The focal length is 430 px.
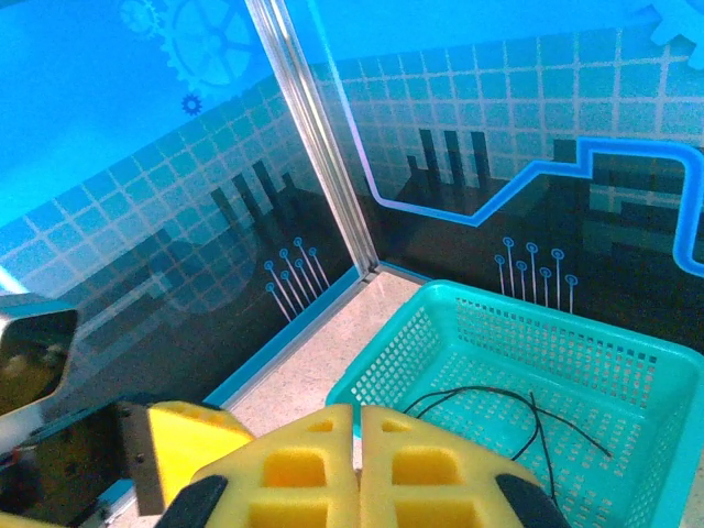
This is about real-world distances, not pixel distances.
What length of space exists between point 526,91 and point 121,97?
505 millimetres

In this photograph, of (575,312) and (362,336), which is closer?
(575,312)

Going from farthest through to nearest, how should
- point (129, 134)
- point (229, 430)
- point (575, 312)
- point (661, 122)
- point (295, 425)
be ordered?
point (575, 312)
point (129, 134)
point (661, 122)
point (229, 430)
point (295, 425)

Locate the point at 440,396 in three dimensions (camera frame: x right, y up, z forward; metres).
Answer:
(0.123, -0.181, 0.606)

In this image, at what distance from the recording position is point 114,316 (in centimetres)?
62.6

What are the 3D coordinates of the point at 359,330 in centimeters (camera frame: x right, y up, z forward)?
(1.0, -11.0, 76.6)

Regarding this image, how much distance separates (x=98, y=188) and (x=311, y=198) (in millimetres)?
357

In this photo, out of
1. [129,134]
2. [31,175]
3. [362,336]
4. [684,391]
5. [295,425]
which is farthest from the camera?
[362,336]

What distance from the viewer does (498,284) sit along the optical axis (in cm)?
70.2

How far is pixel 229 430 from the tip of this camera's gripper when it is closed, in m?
0.151

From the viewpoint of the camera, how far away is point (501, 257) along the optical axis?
660 mm

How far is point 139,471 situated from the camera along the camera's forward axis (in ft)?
0.743

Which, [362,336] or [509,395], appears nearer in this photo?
[509,395]

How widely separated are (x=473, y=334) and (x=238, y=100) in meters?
0.507

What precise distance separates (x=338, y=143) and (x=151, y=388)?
52.2 centimetres

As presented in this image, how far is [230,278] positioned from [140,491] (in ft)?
1.741

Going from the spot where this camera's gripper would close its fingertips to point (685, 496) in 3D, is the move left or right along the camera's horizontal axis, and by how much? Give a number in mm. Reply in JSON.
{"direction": "right", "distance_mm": 268}

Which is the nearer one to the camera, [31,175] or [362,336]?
[31,175]

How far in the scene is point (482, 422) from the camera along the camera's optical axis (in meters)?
0.558

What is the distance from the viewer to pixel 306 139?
76.0 centimetres

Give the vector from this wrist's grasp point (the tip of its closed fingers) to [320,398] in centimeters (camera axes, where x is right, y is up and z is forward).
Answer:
(-5.3, -17.0, 58.2)

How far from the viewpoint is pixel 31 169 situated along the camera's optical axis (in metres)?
0.518

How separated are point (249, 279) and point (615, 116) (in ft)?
1.927

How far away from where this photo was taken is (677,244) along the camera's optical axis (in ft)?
1.501

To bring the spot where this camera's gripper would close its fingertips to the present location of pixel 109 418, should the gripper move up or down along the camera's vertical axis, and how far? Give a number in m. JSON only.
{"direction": "down", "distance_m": 0.043}

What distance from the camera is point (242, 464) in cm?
6.7

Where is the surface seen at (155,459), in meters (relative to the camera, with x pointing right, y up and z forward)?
(-0.104, -0.101, 0.225)
